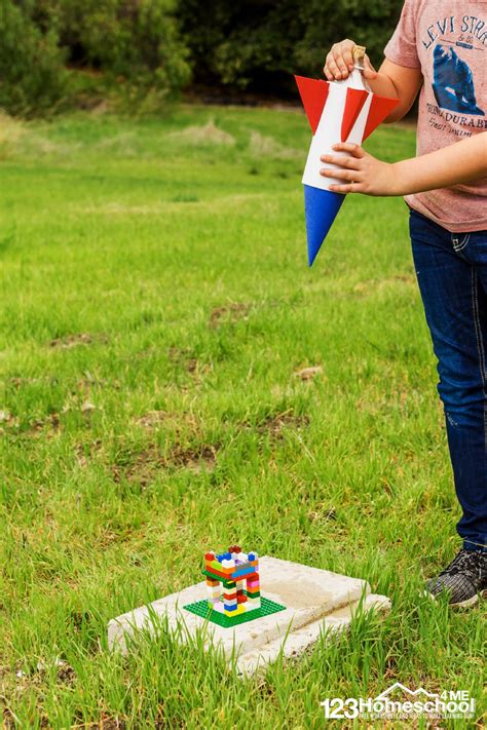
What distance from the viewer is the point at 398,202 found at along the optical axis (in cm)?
1509

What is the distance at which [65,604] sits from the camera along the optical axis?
2.95 meters

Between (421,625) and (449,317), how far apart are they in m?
0.97

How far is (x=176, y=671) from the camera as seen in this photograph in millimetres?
2422

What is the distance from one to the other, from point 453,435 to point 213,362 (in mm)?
2484

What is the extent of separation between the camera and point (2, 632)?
2869mm

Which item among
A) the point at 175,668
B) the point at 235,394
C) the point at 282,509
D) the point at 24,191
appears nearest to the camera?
the point at 175,668

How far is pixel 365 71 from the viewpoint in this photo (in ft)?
9.59

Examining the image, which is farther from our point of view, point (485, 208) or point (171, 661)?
point (485, 208)

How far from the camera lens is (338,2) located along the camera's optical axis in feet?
122

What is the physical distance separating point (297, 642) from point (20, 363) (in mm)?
3445

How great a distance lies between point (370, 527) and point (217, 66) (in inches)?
1453

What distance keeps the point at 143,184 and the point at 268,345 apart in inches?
442

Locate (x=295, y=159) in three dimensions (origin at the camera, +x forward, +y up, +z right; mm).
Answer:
(23484, 4914, 1241)

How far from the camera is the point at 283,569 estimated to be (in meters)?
3.06

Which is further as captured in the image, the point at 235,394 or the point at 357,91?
the point at 235,394

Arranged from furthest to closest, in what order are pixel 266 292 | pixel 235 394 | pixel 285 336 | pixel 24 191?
pixel 24 191 → pixel 266 292 → pixel 285 336 → pixel 235 394

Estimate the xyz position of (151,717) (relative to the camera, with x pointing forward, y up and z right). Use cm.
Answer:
(236, -85, -22)

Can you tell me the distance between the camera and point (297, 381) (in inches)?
207

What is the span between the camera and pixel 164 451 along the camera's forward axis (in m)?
4.33

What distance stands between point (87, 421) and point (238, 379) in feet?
2.88

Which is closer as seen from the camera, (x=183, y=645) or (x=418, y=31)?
(x=183, y=645)

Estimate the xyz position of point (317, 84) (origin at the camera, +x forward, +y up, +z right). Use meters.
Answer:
(2.65, 0.76, 0.20)
